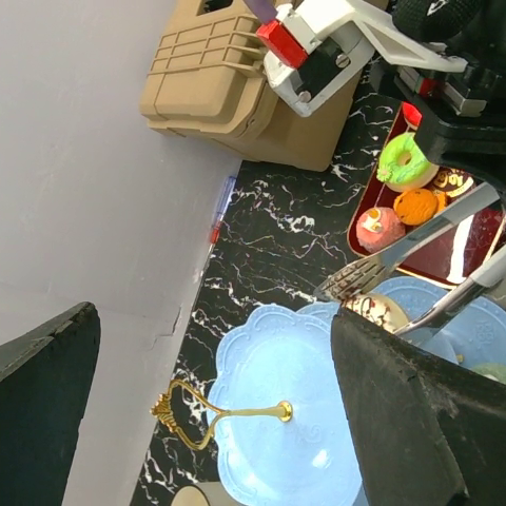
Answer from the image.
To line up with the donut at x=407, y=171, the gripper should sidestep right.
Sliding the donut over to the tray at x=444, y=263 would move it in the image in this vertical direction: down.
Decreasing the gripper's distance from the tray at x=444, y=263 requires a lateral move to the right.
